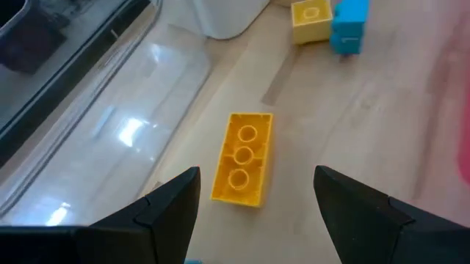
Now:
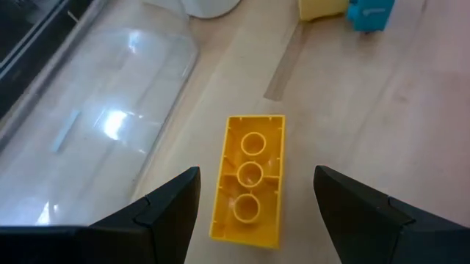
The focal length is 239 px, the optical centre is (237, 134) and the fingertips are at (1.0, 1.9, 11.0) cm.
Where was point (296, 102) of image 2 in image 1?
[286, 106]
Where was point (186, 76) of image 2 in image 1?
[201, 85]
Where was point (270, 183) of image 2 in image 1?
[257, 162]
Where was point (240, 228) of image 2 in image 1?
[233, 192]
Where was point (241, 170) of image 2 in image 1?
[237, 152]
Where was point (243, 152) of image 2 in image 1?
[239, 140]
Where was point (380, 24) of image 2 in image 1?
[354, 49]
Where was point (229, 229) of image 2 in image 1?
[225, 192]
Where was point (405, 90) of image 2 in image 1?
[371, 101]
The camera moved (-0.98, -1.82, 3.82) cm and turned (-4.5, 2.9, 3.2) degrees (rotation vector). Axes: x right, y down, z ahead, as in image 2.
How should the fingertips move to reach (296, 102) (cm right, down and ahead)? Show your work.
Match in image 1: (286, 106)
Lens distortion: small
Without the rotation = (286, 106) rotated by (4.5, -2.9, -3.2) degrees = (272, 85)
Disparity in x = 272 - 296 = -24 px
Pixels from centre = 272 - 237 = 35 px
Depth = (focal length * move right - pixels from centre * move ahead) / disparity = (239 * (-0.98) - 35 * 3.82) / (-24) = (-234.22 - 133.7) / (-24) = -367.92 / (-24) = 15.3 cm
Right of the camera = (x - centre x) * depth / focal length = (296 - 237) * 15.3 / 239 = 3.8 cm
Down from the camera = (y - centre y) * depth / focal length = (102 - 134) * 15.3 / 239 = -2.0 cm
Offset = (right, down, depth) - fingertips = (3.8, -2.0, 15.3) - (1.0, 1.9, 11.0) = (2.8, -3.9, 4.3) cm
If I closed now, would that point be between the fingertips? no
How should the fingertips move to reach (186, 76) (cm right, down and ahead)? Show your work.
Match in image 1: (201, 85)
Lens distortion: small
Without the rotation = (201, 85) rotated by (4.5, -2.9, -3.2) degrees = (184, 67)
Disparity in y = 67 - 76 = -9 px, too small to triangulate
Depth ~ 18.2 cm
Right of the camera = (x - centre x) * depth / focal length = (186 - 237) * 18.2 / 239 = -3.9 cm
Down from the camera = (y - centre y) * depth / focal length = (76 - 134) * 18.2 / 239 = -4.4 cm
Offset = (right, down, depth) - fingertips = (-3.9, -4.4, 18.2) - (1.0, 1.9, 11.0) = (-4.9, -6.3, 7.2) cm
If I closed now, would that point be between the fingertips? no
